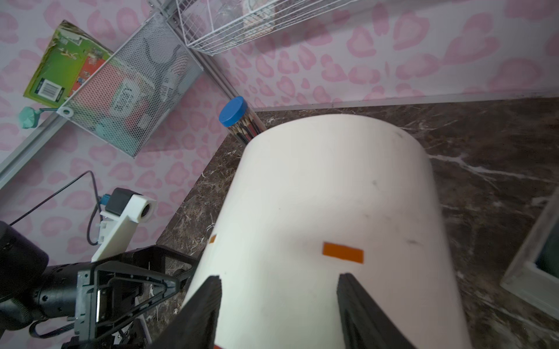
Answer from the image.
| 3D distance between the spot at [358, 109] and the spot at [304, 239] (centimeters) | 45.7 |
| distance from camera to the spot at [90, 119] (centimeters) | 49.1 |
| the spot at [380, 102] depth (centimeters) | 46.7 |
| the spot at [268, 138] ↔ the spot at [90, 119] distance (centimeters) | 55.7 |
